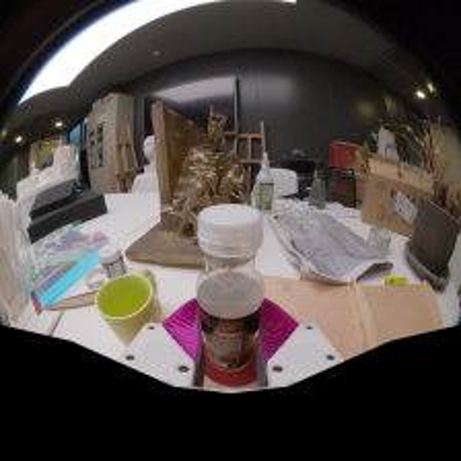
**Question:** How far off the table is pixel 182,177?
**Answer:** 16.3 centimetres

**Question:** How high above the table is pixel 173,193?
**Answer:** 12.6 centimetres

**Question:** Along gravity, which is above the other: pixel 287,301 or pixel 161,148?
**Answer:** pixel 161,148

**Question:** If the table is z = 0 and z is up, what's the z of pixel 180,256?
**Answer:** 3.4 centimetres

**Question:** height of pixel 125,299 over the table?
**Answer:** 5.9 centimetres

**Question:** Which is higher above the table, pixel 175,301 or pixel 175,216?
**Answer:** pixel 175,216

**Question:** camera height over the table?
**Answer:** 23.1 centimetres

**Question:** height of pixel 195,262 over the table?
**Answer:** 2.5 centimetres

